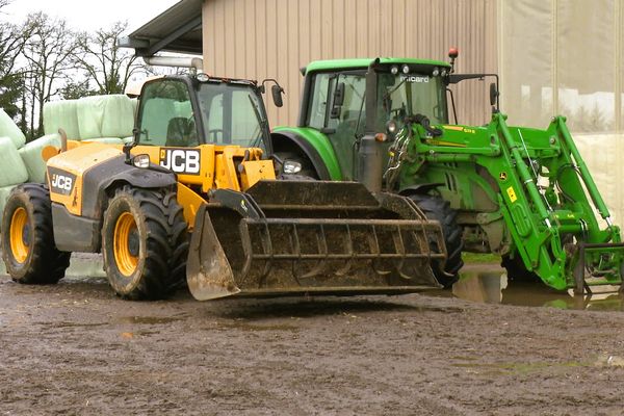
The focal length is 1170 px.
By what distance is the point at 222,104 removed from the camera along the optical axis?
11680mm

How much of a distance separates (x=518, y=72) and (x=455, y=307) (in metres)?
7.46

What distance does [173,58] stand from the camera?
2325 cm

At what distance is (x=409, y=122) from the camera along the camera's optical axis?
42.5ft

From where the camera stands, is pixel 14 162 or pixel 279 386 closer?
pixel 279 386

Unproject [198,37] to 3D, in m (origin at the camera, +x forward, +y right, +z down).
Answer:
(23.83, -2.32, -3.46)

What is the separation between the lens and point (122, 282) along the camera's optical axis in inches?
436

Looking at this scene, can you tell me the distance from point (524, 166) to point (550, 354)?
13.7ft

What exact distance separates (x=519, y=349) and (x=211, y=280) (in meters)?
2.89

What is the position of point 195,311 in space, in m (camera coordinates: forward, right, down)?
(10.30, -1.03, 0.91)

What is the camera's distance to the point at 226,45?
68.3 ft

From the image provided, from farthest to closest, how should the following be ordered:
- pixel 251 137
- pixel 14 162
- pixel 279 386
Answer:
1. pixel 14 162
2. pixel 251 137
3. pixel 279 386

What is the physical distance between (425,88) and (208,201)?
11.6 feet

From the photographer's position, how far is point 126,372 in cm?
712

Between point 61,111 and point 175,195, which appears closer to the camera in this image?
point 175,195

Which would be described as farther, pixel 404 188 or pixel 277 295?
pixel 404 188

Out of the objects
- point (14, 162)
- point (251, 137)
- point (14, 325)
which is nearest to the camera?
point (14, 325)

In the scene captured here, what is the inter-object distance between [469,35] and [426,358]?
1204 cm

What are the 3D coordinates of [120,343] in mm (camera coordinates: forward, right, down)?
(8344, -1368, 968)

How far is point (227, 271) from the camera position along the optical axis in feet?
31.3

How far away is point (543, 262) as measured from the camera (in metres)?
11.3

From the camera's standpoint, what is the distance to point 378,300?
11.2m

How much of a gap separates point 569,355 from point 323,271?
112 inches
